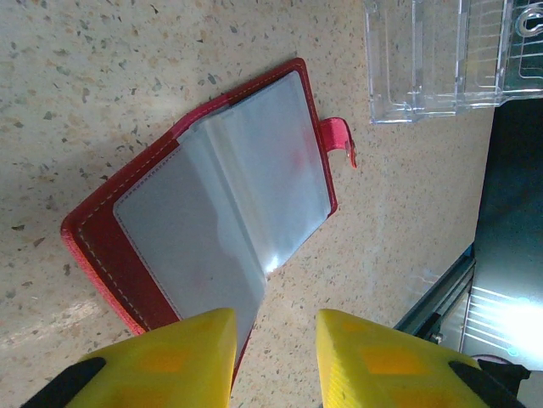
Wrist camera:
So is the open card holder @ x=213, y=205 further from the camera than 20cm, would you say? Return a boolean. false
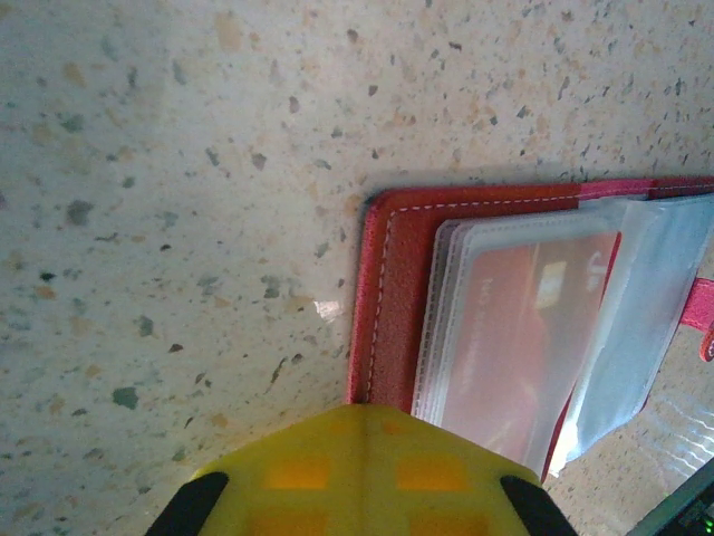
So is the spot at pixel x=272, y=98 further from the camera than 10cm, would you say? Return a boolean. false
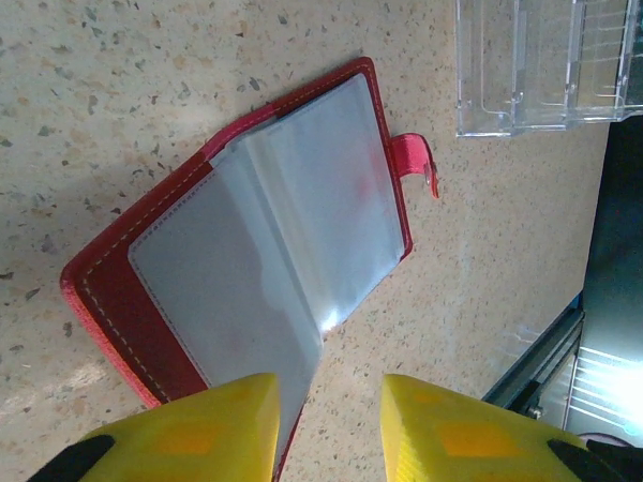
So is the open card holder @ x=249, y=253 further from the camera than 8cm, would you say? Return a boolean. true
